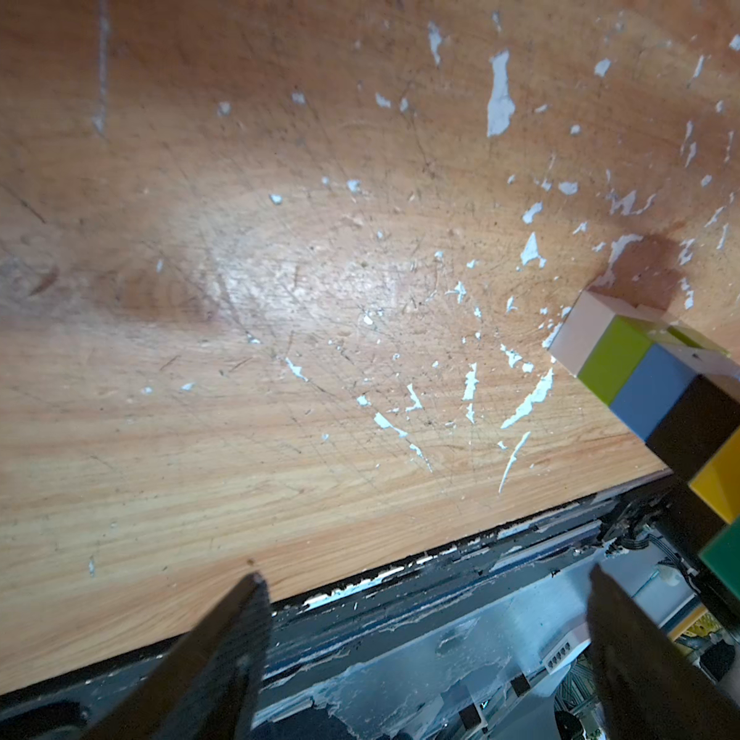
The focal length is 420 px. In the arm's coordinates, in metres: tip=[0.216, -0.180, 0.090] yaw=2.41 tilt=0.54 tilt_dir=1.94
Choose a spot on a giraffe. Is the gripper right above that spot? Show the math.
Giraffe: at (719, 436)
Spot straight below the gripper: (320, 382)
Error right in the picture ≈ 0.114 m
Error up in the picture ≈ -0.012 m
Picture right, in the arm's axes = (cos(yaw), sin(yaw)) = (cos(2.41), sin(2.41)) = (-0.744, 0.668)
Picture up, in the arm's axes = (-sin(yaw), cos(yaw)) = (-0.668, -0.744)
Move = error right × picture right + error up × picture up = 0.114 × (-0.744, 0.668) + (-0.012) × (-0.668, -0.744) = (-0.077, 0.085) m
New position = tip + move = (0.216, -0.180) + (-0.077, 0.085) = (0.139, -0.095) m
Distance to move = √((-0.077)² + 0.085²) = 0.115 m
Lined up (within 0.02 m)? 0.115 ≥ 0.02, so no
